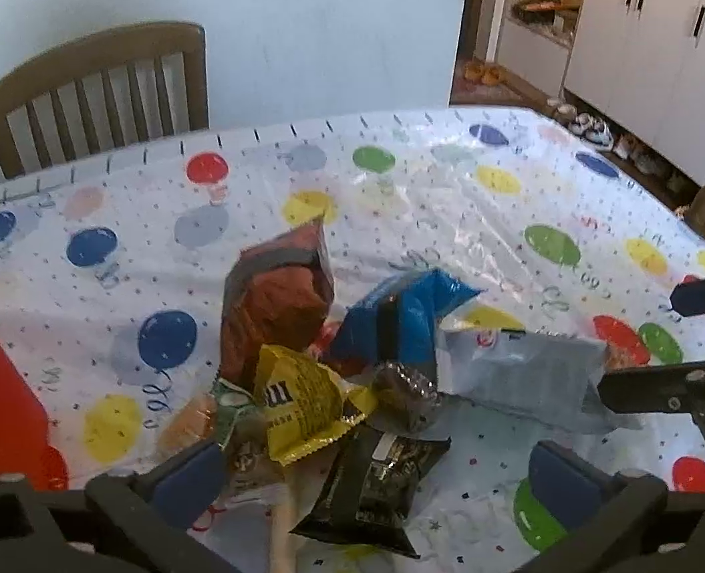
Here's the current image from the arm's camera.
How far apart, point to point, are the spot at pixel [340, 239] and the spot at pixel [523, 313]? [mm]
roughly 138 mm
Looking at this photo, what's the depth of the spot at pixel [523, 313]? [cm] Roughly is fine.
roughly 31 cm
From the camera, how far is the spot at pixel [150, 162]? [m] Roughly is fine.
roughly 0.43 m
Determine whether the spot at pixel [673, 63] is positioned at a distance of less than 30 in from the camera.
no
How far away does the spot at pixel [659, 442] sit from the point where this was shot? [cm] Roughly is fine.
roughly 24 cm
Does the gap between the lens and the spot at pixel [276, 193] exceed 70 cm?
no
